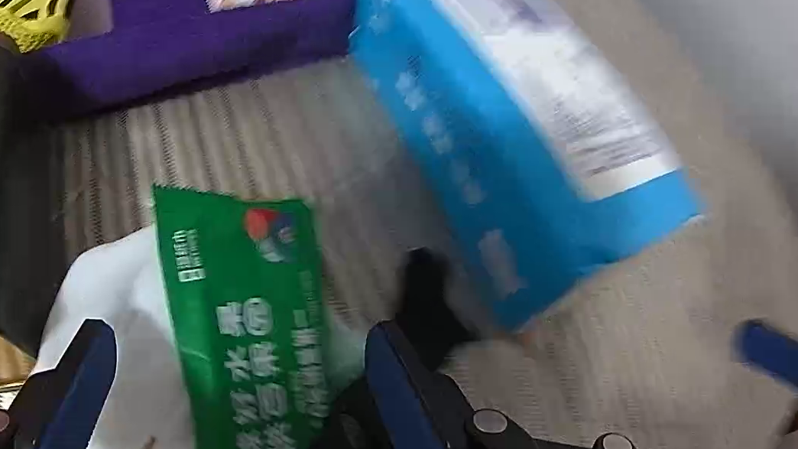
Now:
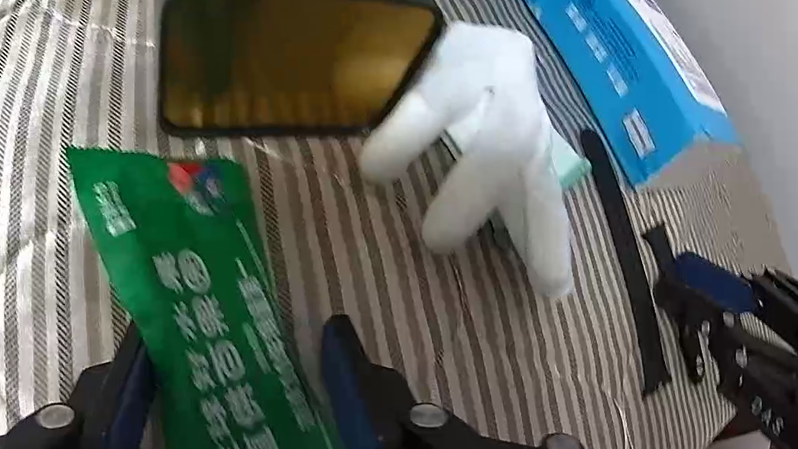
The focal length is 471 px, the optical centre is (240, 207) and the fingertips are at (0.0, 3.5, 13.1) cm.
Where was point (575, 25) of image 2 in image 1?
[407, 103]
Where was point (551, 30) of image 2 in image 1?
[390, 107]
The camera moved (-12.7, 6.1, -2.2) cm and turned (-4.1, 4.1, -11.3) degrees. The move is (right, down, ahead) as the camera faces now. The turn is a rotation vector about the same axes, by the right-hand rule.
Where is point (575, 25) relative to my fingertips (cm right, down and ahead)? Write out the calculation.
Same point in image 1: (407, 103)
Lens distortion: too large to triangulate
Estimated depth ≈ 20.4 cm
Right of the camera ≈ 19.1 cm
Down from the camera ≈ -10.4 cm
From the fingertips = (right, down, depth) − fingertips = (19.1, -10.4, 20.4) − (0.0, 3.5, 13.1) = (19.1, -13.9, 7.3) cm
Between the fingers? no
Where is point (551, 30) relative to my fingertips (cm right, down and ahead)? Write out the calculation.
Same point in image 1: (390, 107)
Lens distortion: too large to triangulate
Estimated depth ≈ 22.5 cm
Right of the camera ≈ 18.8 cm
Down from the camera ≈ -10.7 cm
From the fingertips = (right, down, depth) − fingertips = (18.8, -10.7, 22.5) − (0.0, 3.5, 13.1) = (18.8, -14.2, 9.4) cm
Between the fingers? no
